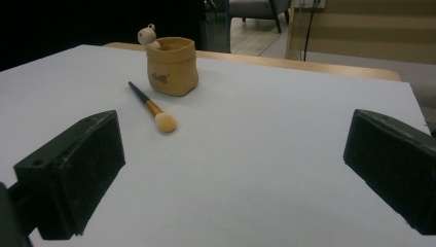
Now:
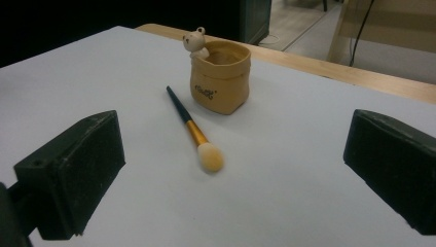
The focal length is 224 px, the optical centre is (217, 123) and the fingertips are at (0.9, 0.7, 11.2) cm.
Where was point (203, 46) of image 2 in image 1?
[154, 40]
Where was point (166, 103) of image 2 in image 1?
[128, 94]
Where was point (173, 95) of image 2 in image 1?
[134, 87]
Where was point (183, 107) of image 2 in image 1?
[143, 94]
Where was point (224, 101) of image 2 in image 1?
[176, 83]
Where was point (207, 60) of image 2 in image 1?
[158, 49]
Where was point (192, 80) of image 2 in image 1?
[149, 70]
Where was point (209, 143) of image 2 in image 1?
[164, 113]
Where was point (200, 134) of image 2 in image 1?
[156, 108]
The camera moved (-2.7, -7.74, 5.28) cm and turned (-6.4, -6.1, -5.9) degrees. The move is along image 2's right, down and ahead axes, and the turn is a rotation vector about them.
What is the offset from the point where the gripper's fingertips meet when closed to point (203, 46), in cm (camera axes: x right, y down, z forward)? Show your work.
Same point in image 1: (154, 40)
Lens distortion: small
Corrected for the turn = (154, 40) rotated by (6.4, 6.1, 5.9) degrees = (187, 7)
Disparity in y = 7 - 46 = -39 px
Pixels from centre = 7 - 123 = -116 px
Depth = (focal length * move down - pixels from centre * move ahead) / disparity = (224 * (-7.74) - (-116) * 5.28) / (-39) = (-1733.76 - (-612.48)) / (-39) = -1121.28 / (-39) = 28.8 cm
Right of the camera = (x - centre x) * depth / focal length = (203 - 217) * 28.8 / 224 = -1.8 cm
Down from the camera = (y - centre y) * depth / focal length = (46 - 123) * 28.8 / 224 = -9.9 cm
From the fingertips = (right, down, depth) - fingertips = (-1.8, -9.9, 28.8) - (0.9, 0.7, 11.2) = (-2.7, -10.6, 17.6) cm
Between the fingers? no
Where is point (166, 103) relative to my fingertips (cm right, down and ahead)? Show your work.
Same point in image 1: (128, 94)
Lens distortion: small
Corrected for the turn = (128, 94) rotated by (6.4, 6.1, 5.9) degrees = (158, 62)
Disparity in y = 62 - 103 = -41 px
Pixels from centre = 62 - 123 = -61 px
Depth = (focal length * move down - pixels from centre * move ahead) / disparity = (224 * (-7.74) - (-61) * 5.28) / (-41) = (-1733.76 - (-322.08)) / (-41) = -1411.68 / (-41) = 34.4 cm
Right of the camera = (x - centre x) * depth / focal length = (166 - 217) * 34.4 / 224 = -7.8 cm
Down from the camera = (y - centre y) * depth / focal length = (103 - 123) * 34.4 / 224 = -3.1 cm
From the fingertips = (right, down, depth) - fingertips = (-7.8, -3.1, 34.4) - (0.9, 0.7, 11.2) = (-8.7, -3.8, 23.2) cm
Between the fingers? no
